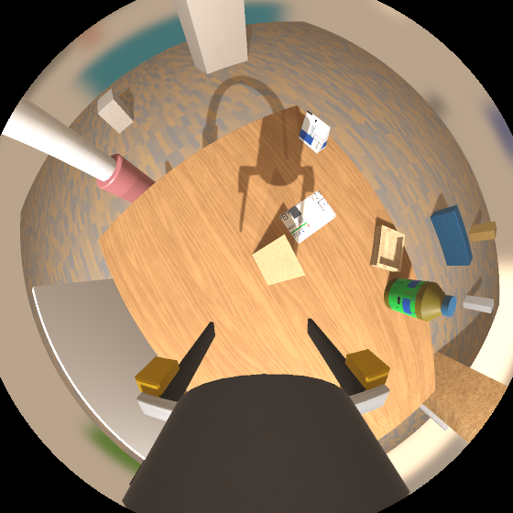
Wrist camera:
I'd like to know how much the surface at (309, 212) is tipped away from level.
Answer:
Approximately 0 degrees.
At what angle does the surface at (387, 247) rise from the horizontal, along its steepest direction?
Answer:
Approximately 0 degrees.
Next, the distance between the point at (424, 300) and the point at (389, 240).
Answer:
Approximately 0.138 m.
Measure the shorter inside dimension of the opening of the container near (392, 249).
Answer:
Approximately 0.054 m.
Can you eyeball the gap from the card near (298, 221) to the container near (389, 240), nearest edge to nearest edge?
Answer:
Approximately 0.085 m.
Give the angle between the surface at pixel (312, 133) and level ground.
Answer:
Approximately 90 degrees.
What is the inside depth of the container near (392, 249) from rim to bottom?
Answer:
Approximately 0.017 m.
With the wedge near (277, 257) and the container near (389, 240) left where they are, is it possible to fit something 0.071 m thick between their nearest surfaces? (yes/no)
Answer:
Yes.
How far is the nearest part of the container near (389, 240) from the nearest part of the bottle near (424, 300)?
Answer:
Approximately 0.013 m.
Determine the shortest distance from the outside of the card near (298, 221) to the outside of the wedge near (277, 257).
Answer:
Approximately 0.024 m.
